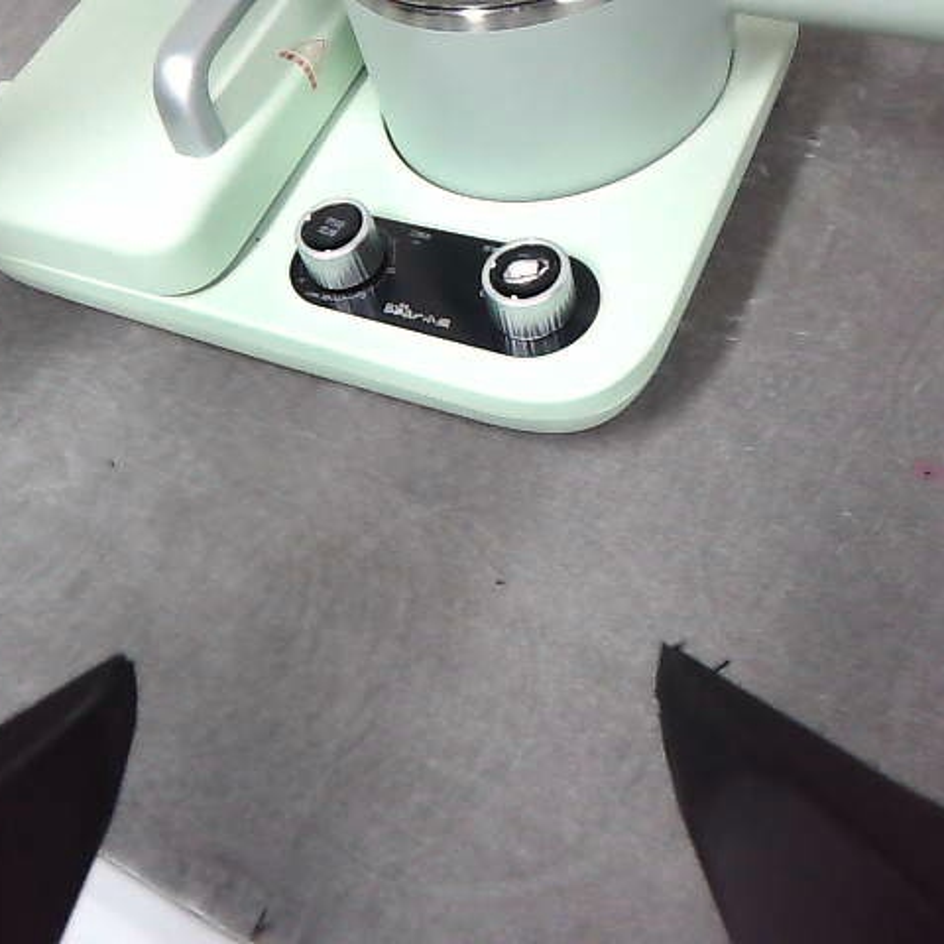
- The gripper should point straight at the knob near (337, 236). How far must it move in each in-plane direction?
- 0.024 m left and 0.030 m up to line up with the knob near (337, 236).
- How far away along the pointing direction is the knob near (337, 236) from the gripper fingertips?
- 0.262 m more.
